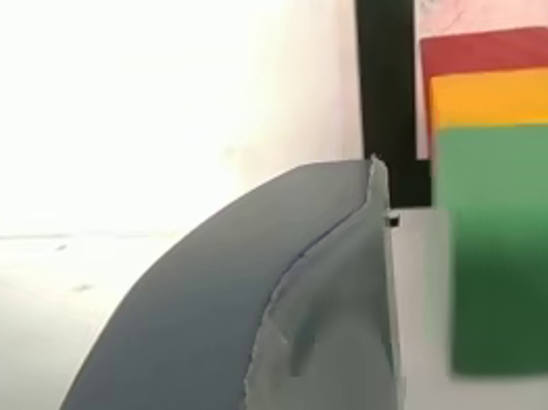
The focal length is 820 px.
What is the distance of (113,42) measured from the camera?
0.852 ft

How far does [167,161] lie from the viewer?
0.903ft

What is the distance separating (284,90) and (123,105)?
0.051 m

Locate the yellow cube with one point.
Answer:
[521, 98]

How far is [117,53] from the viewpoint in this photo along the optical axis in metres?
0.261

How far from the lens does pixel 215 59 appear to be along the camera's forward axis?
10.18 inches

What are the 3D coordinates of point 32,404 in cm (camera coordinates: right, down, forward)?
(-9.3, 7.8, 32.6)

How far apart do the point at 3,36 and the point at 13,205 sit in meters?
0.058

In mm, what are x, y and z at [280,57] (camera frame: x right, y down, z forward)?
(3, -46, 256)

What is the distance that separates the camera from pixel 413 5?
245 mm

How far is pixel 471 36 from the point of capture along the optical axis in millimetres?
242

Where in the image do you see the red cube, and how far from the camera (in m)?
(492,50), 0.229 m

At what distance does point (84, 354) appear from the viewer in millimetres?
313

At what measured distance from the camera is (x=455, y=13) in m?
0.245
